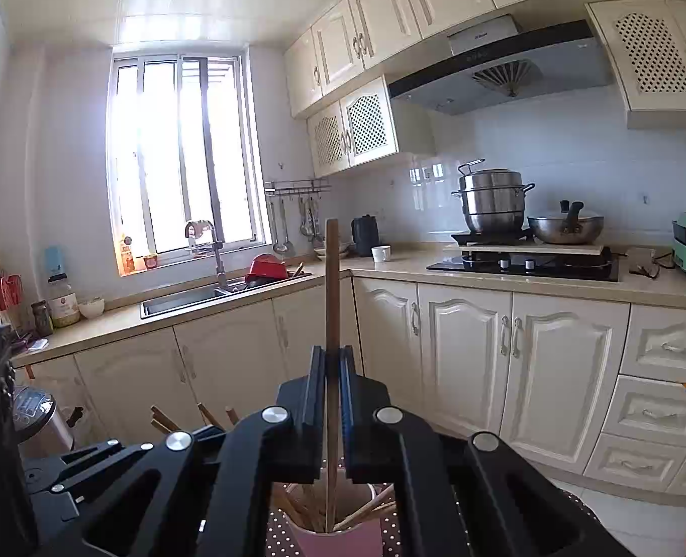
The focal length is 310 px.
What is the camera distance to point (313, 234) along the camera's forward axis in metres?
2.07

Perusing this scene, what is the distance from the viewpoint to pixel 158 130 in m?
1.47

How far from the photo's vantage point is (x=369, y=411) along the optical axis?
0.266 feet

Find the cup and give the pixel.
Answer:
(339, 545)

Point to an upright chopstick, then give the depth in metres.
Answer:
[332, 289], 0.123 metres

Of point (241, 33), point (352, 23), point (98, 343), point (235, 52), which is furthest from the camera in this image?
point (235, 52)

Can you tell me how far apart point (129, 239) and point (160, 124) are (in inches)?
28.99

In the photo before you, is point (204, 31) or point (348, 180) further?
point (348, 180)

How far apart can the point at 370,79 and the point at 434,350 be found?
140.6 centimetres

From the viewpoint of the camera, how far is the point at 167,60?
4.609 feet

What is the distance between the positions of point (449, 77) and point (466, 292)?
0.82 meters

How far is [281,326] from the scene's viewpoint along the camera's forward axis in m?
1.31

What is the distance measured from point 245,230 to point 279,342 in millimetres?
902

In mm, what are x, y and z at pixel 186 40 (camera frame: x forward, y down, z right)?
(1364, -1549, -993)

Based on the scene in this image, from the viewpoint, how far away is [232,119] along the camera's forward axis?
179.0cm

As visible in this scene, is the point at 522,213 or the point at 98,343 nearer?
the point at 98,343

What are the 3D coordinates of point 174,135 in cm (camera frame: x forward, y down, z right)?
(153.8, -87.7, -101.8)

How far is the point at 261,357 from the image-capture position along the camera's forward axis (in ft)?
4.13

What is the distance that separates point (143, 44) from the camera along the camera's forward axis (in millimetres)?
1214
